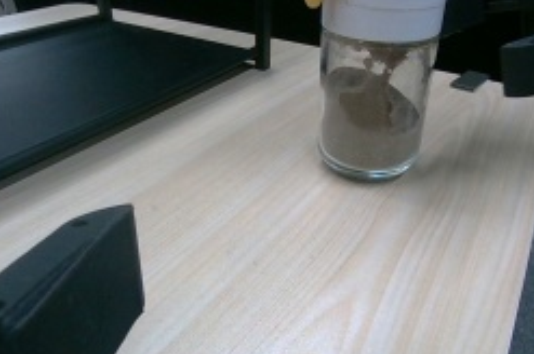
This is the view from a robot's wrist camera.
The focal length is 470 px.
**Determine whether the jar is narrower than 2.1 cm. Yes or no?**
No

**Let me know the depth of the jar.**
21.4 cm

